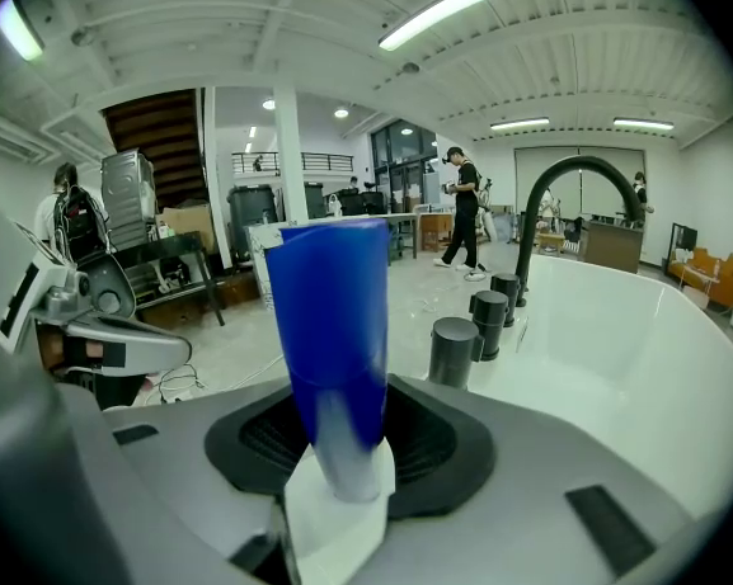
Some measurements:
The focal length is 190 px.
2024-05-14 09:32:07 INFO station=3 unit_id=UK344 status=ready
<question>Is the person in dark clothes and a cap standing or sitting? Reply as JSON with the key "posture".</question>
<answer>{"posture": "standing"}</answer>
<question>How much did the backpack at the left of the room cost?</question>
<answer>The photo doesn't show the backpack's price, so I can't tell.</answer>
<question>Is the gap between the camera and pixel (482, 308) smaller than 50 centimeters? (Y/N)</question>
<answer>Y</answer>
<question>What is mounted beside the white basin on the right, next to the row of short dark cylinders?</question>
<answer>A black, curved faucet is next to the white basin.</answer>
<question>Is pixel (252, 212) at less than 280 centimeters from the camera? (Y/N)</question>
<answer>Y</answer>
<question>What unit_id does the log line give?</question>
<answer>UK344</answer>
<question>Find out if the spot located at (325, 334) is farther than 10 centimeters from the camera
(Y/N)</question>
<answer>N</answer>
